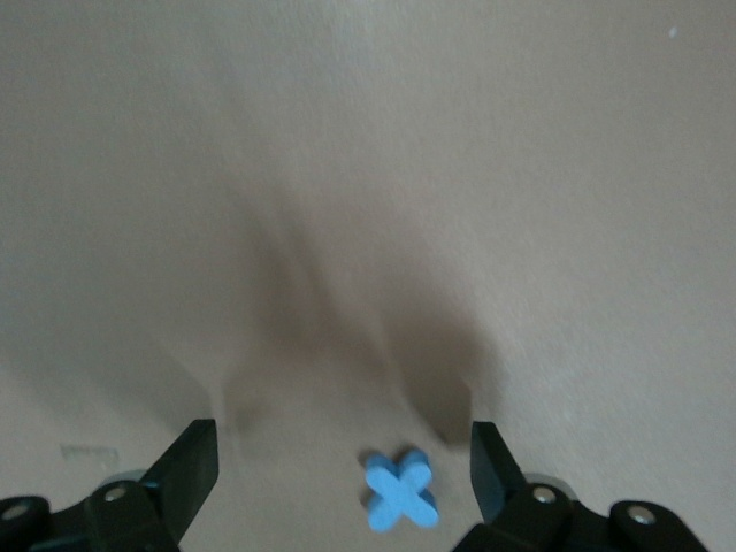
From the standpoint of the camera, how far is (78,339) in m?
0.147

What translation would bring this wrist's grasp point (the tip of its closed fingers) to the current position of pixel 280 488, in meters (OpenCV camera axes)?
(-0.022, 0.011, -0.008)

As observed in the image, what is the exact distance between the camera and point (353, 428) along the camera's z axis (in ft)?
0.502

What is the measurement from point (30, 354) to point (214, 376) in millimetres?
62

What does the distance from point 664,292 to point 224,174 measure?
0.482 feet

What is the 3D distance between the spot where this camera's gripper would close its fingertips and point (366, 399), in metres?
0.027

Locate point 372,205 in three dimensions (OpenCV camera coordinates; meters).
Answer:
(0.000, -0.024, 0.140)

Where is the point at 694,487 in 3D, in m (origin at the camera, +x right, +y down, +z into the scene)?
(0.115, 0.074, 0.158)

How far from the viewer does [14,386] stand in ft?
0.491

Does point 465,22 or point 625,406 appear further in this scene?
point 625,406

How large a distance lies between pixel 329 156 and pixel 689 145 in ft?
0.368

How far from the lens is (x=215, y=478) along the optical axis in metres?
0.150

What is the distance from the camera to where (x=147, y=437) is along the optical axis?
15.3cm

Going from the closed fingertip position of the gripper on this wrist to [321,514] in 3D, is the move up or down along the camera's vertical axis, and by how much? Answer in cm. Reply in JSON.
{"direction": "down", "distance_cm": 2.1}

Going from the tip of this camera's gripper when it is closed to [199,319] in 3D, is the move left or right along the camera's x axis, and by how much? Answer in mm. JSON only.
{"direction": "left", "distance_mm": 46}

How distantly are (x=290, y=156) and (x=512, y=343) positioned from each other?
9.4 centimetres

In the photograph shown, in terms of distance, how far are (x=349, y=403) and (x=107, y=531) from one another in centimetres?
7.8

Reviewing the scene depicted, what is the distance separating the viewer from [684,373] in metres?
0.150

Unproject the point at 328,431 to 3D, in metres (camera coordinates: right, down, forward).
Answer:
(-0.015, 0.052, 0.153)

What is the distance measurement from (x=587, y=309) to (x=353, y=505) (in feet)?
0.346

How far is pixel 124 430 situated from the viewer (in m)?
0.152

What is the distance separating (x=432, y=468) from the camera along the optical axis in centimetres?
15.6

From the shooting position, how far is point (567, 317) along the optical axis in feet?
0.482
